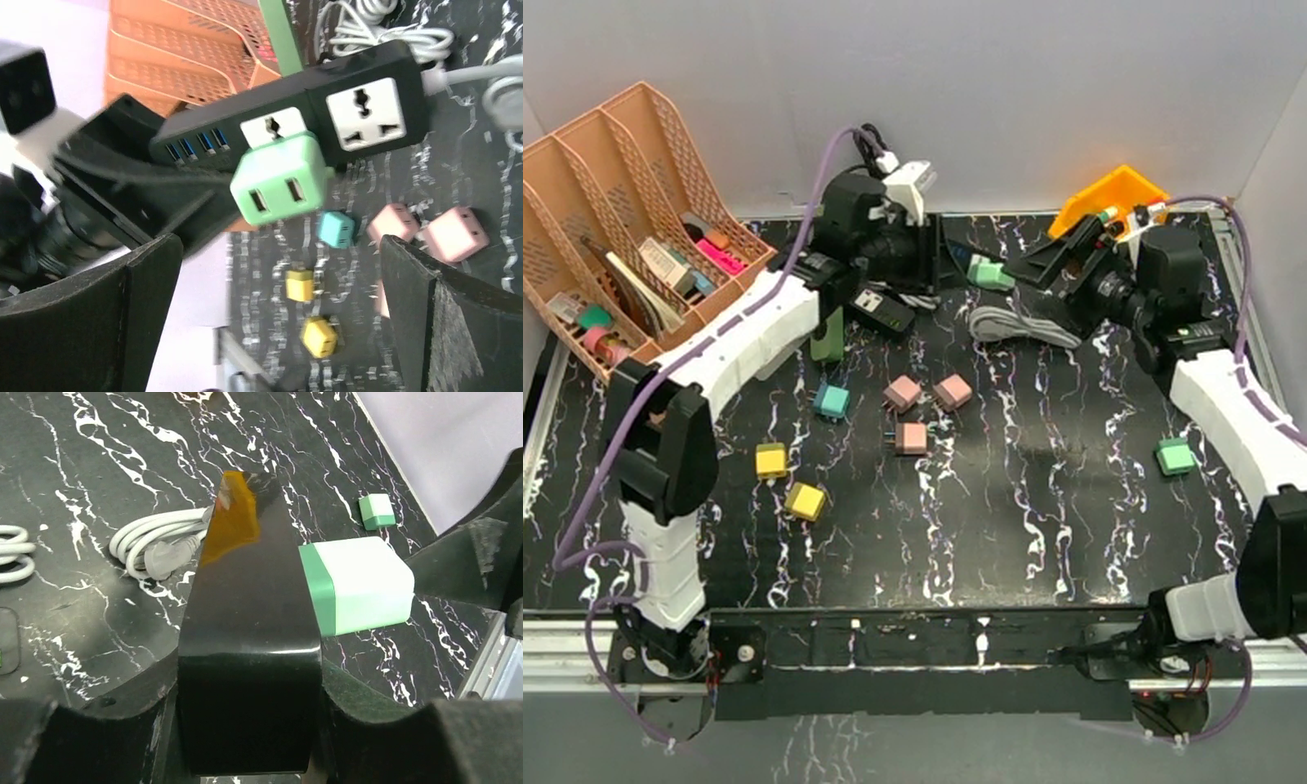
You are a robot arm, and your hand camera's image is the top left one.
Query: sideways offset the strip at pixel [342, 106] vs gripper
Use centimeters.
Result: right: 3.2 cm
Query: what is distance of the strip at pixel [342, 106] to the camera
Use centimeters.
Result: 18.2 cm
